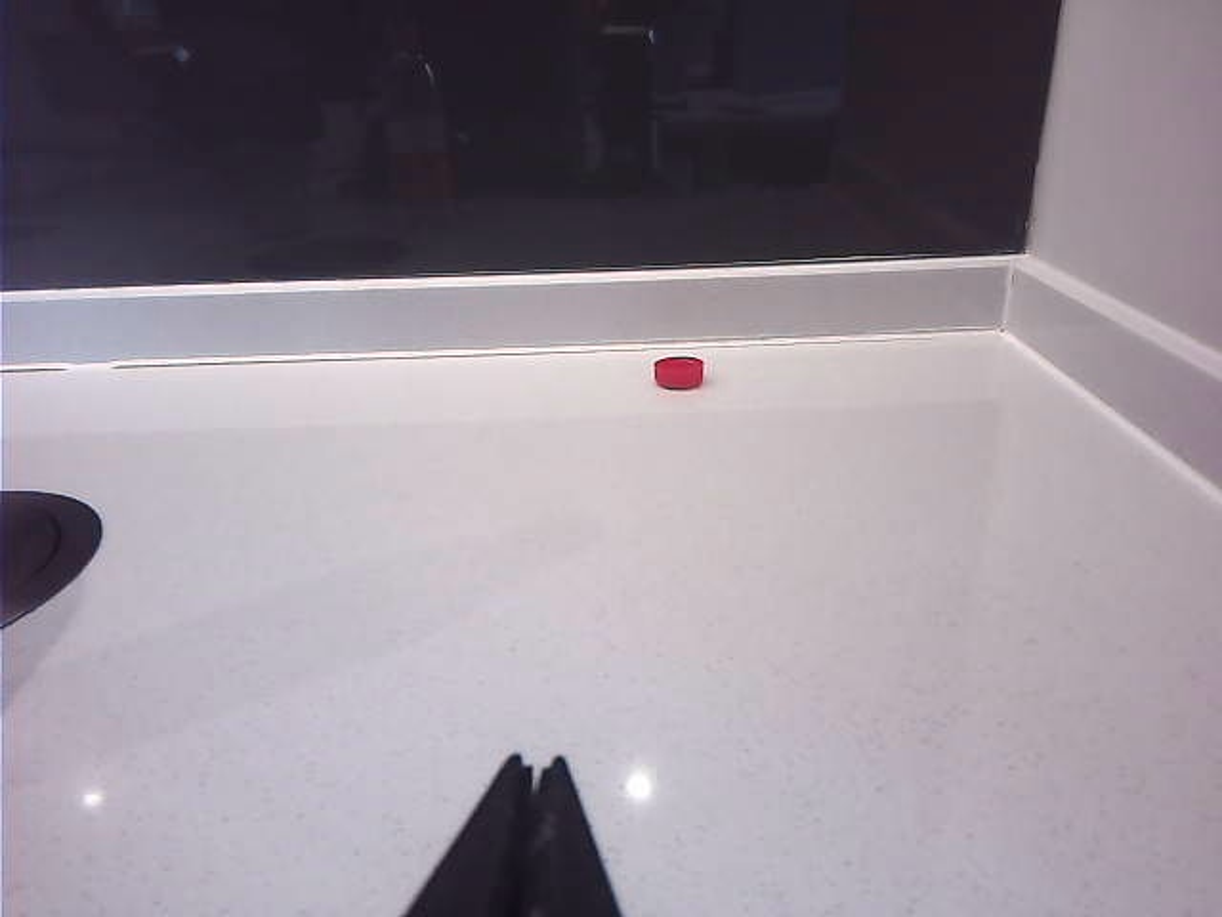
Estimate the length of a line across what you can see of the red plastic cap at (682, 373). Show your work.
Real size ≈ 3.2 cm
Endpoints: (653, 373), (703, 373)
Size in pixels = 703 - 653 = 50 px
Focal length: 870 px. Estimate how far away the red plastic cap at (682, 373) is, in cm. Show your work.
Depth = focal length × real size / size in pixels = 870 × 3.2 / 50 = 55.7 cm
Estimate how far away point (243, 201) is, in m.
0.620
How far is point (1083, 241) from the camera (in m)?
0.562
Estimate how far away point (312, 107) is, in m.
0.595
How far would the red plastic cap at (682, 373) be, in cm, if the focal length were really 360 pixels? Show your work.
Depth = focal length × real size / size in pixels = 360 × 3.2 / 50 = 23.0 cm
